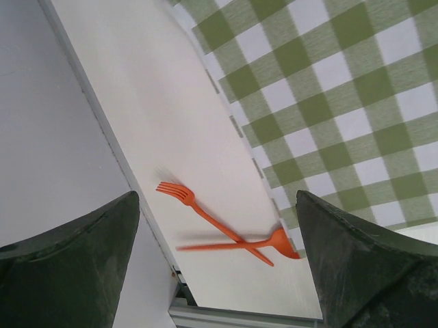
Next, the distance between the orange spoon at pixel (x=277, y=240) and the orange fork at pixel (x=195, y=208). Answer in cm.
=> 10.8 centimeters
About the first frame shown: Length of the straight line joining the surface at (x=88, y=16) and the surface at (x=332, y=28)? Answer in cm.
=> 23.7 centimeters
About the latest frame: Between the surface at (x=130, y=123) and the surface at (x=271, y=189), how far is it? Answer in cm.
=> 18.0 centimeters
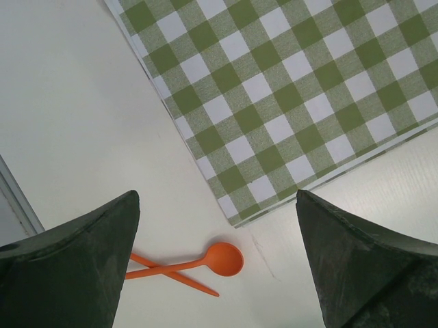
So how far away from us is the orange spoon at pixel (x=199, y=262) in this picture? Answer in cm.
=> 30.7 centimeters
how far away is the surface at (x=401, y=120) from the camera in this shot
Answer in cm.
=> 28.3 centimeters
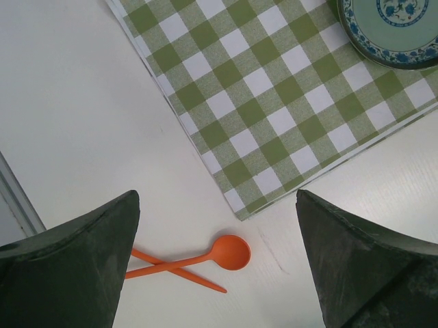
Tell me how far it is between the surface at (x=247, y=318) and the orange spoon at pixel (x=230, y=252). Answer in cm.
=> 8.6 centimeters
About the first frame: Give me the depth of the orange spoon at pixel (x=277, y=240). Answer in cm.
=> 32.1 centimeters
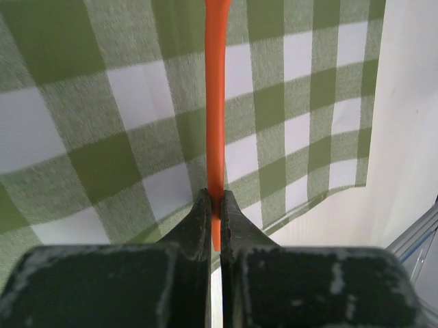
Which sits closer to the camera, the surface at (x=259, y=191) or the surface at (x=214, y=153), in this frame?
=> the surface at (x=214, y=153)
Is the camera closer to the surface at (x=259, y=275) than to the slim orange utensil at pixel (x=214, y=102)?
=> yes
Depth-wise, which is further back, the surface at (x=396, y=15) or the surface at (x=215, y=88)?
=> the surface at (x=396, y=15)
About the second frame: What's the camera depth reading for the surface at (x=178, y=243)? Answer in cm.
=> 31.4 centimeters
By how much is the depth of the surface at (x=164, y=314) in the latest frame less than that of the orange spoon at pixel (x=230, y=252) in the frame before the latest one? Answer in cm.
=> 26.9 centimeters
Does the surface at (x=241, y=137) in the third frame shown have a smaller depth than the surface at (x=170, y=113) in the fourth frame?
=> no
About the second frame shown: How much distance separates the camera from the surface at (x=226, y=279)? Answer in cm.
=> 31.6 centimeters
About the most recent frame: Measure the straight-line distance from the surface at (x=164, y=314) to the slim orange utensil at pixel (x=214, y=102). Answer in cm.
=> 8.6 centimeters
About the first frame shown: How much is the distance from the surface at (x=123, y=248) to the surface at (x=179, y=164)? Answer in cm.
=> 19.9 centimeters
